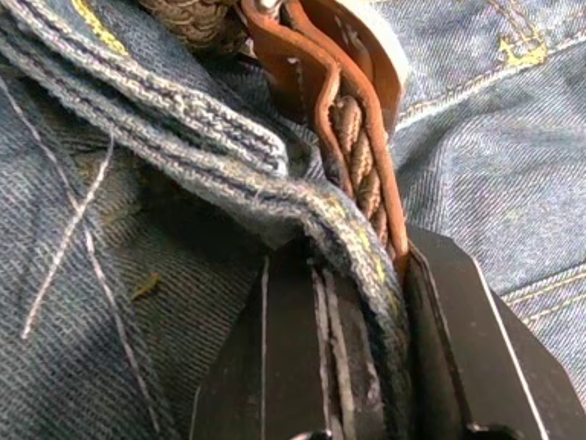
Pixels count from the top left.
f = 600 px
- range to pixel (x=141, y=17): 91 millimetres
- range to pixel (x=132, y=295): 87 millimetres
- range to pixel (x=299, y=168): 82 millimetres
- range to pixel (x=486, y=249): 111 millimetres
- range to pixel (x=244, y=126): 80 millimetres
